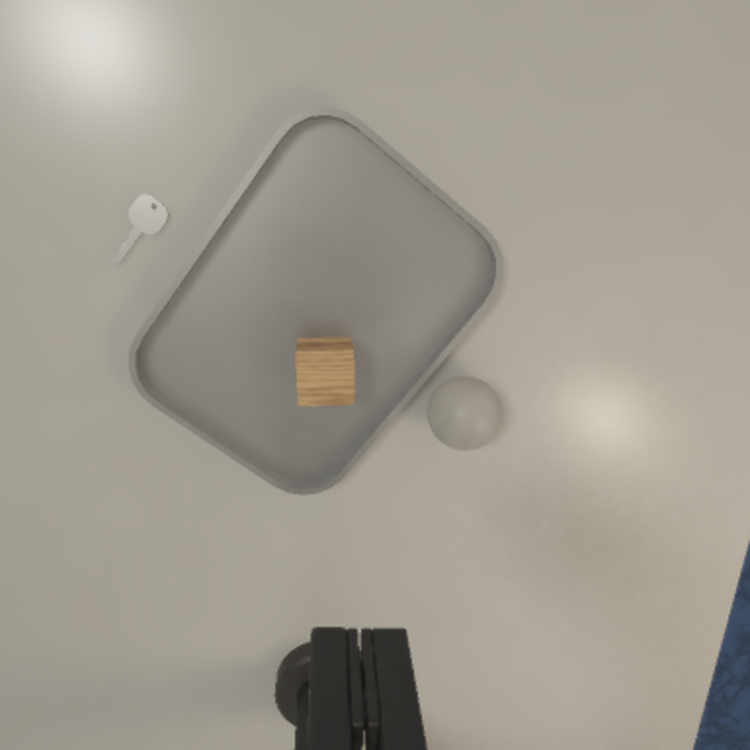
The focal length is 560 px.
For the TCP to reach the tray near [315, 274], what translation is needed in the TCP frame, in cm? Just the number. Positive means right and down and forward. [-1.6, -4.1, +29.8]
gripper pushed 10 cm where it points... still short of the ball near [465, 413]? Yes.
Specify the displacement of the fingertips to the key near [143, 221], resolved along the gripper's left-right, up-down and forward-back axes. Use cm. Just the number. Positive means right and down and forward. [-13.4, -7.8, +29.9]
Measure how far the block near [325, 372] is from the gripper's fingertips. Use cm. Just the number. 25.7
hand lined up w/ the ball near [465, 413] to within 4 cm? No.
Along the tool's pointing axis, how far past the tip is the point at [549, 481], in cm? Just the number. 29.6
How far the fingers are from the point at [598, 413], in cm? Just the number. 37.0
